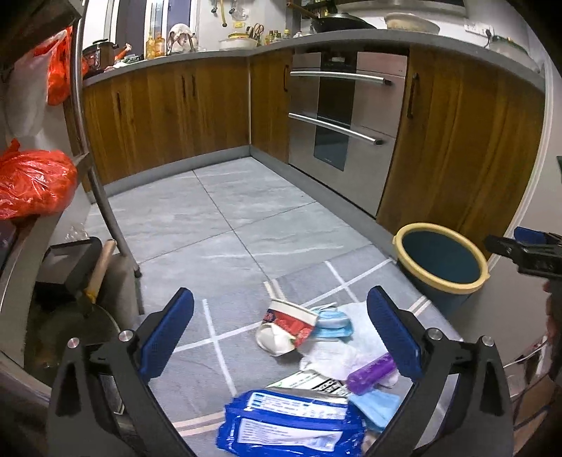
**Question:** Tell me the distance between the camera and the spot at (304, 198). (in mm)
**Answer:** 1076 mm

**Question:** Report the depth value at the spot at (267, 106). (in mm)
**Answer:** 1113 mm

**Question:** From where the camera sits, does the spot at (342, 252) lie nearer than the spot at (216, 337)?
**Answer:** no

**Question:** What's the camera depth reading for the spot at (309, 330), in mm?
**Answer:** 260 mm

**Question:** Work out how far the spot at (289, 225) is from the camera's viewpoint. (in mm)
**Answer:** 904 mm

